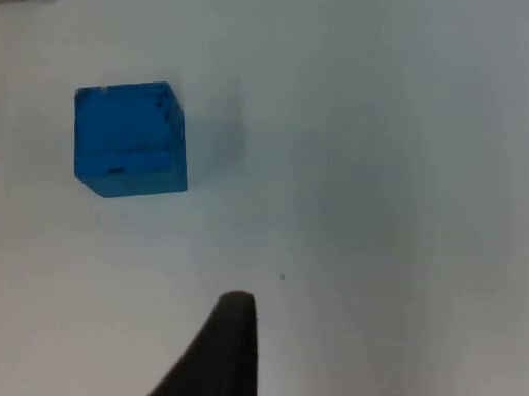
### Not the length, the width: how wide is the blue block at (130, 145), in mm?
61

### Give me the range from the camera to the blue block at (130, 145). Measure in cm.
32.7

